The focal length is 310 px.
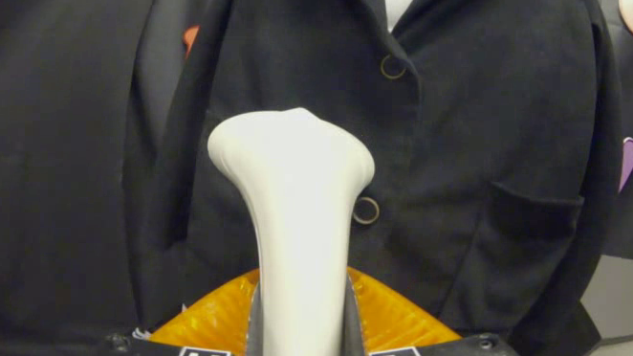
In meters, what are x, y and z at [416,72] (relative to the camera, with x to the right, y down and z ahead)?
(0.071, -0.083, 0.196)

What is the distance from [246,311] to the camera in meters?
0.106

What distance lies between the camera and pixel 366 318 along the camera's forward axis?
0.103 meters

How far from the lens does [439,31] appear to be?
19.8cm

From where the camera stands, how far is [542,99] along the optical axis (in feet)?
0.586

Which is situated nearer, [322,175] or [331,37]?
[322,175]

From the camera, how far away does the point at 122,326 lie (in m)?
0.863

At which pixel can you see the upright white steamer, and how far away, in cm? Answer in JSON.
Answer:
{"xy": [296, 249], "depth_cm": 12.0}

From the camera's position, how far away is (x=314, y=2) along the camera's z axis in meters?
0.220

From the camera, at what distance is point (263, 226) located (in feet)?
0.418

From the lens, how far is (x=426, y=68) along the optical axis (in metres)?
0.198

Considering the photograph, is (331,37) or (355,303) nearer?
(355,303)

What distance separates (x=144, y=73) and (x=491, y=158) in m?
0.773

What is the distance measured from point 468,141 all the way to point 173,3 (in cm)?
81.1

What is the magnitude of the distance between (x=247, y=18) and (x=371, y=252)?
0.252m

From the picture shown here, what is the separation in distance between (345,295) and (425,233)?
107 mm

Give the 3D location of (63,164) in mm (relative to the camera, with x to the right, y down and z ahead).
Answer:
(-607, -16, 553)
